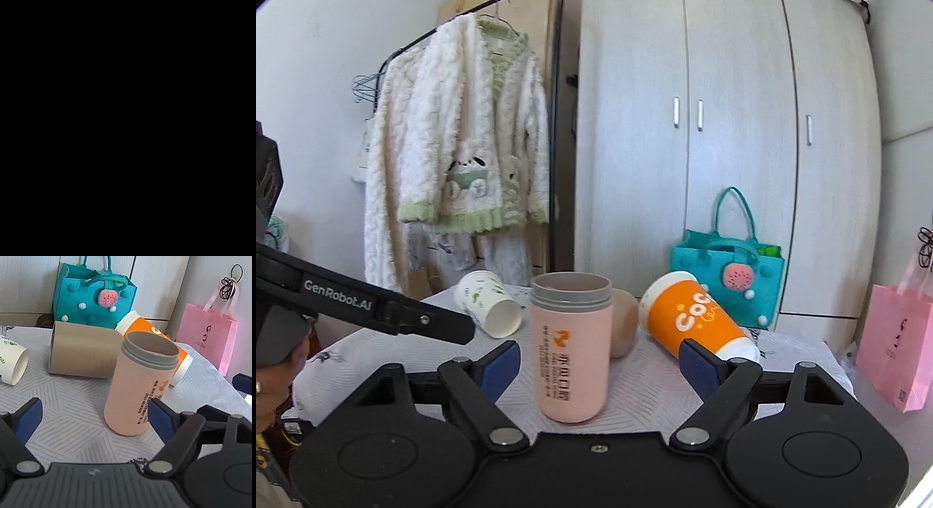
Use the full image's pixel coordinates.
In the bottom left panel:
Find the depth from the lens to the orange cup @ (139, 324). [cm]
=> Approx. 37.0 centimeters.
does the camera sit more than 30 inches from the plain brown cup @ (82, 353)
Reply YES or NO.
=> NO.
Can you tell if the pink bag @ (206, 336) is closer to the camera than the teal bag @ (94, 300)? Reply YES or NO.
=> NO.
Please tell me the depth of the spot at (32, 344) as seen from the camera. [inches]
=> Approx. 14.0 inches.
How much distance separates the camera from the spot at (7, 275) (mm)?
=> Approx. 717 millimeters.
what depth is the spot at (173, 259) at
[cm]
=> Approx. 103.0 centimeters.
